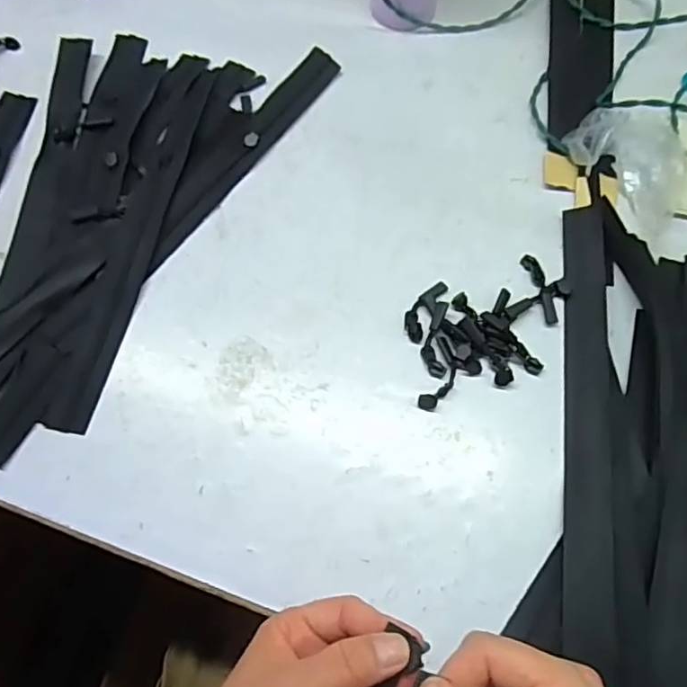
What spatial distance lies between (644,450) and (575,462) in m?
0.045

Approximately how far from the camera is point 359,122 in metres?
0.541

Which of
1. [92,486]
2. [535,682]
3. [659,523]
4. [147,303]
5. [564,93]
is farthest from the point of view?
[564,93]

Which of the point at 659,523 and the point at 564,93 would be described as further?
the point at 564,93

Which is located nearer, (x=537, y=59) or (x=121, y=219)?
(x=121, y=219)

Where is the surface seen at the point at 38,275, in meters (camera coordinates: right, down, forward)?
(-0.239, -0.051, 0.471)

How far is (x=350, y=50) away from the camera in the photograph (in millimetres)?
579

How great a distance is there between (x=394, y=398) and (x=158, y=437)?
0.559 feet

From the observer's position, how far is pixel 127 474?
408mm

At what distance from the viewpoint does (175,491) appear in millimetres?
402

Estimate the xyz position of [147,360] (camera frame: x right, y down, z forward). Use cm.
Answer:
(-14.6, 1.4, 44.4)

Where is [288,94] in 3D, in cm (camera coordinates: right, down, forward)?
(-5.0, -22.4, 55.2)

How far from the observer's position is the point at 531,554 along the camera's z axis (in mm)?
379

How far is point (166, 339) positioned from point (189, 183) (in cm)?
14.0

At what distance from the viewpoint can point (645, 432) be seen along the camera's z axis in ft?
1.290

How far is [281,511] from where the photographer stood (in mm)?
395

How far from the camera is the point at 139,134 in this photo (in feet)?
1.719

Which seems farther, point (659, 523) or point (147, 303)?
point (147, 303)

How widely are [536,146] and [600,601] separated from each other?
1.213ft

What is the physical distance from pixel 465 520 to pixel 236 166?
0.343m

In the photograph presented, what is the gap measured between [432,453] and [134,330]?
24.3cm

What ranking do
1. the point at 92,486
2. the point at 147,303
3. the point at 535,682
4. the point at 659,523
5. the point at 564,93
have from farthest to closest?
the point at 564,93 → the point at 147,303 → the point at 92,486 → the point at 659,523 → the point at 535,682

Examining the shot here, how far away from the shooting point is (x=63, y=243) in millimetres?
482
